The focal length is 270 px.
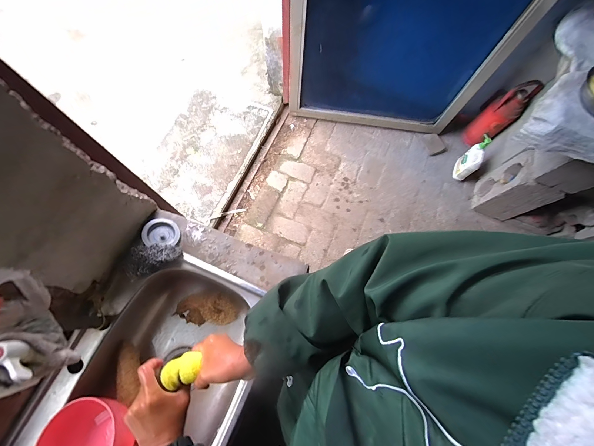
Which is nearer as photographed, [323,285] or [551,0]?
[323,285]

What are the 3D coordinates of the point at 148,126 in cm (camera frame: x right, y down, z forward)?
(-88.0, -57.2, 159.0)

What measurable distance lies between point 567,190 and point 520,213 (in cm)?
27.1

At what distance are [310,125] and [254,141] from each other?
37.6 cm

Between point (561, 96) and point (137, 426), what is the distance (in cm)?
146.8

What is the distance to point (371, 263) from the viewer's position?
0.975 ft

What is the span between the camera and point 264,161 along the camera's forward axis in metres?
1.568

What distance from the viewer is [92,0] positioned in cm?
194.2

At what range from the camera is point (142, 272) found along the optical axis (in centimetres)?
63.1

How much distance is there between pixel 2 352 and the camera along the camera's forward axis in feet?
1.052

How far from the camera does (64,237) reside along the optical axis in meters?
0.484

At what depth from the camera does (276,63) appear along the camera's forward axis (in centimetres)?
143.6

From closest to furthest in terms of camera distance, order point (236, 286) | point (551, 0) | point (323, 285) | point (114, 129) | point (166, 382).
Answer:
point (323, 285) → point (166, 382) → point (236, 286) → point (551, 0) → point (114, 129)

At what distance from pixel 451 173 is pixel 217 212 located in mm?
1357

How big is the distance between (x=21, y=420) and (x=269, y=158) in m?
1.350

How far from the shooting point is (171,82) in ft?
5.718

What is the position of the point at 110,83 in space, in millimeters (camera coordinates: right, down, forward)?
(-1212, -908, 1747)

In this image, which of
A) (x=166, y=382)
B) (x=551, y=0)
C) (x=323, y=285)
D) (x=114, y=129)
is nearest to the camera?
(x=323, y=285)

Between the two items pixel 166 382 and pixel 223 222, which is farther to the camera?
pixel 223 222

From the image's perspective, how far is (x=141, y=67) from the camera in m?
1.781

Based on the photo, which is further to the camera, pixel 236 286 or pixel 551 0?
pixel 551 0

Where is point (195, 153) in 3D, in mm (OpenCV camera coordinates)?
(-576, -393, 1519)

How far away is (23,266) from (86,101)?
174.0 centimetres
